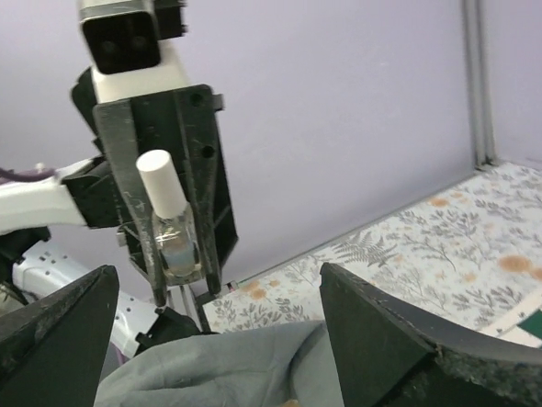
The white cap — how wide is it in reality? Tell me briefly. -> It measures about 1.5 cm.
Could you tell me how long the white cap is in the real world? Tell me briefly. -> Maybe 3.2 cm.
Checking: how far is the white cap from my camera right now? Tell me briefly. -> 17.5 cm from the camera.
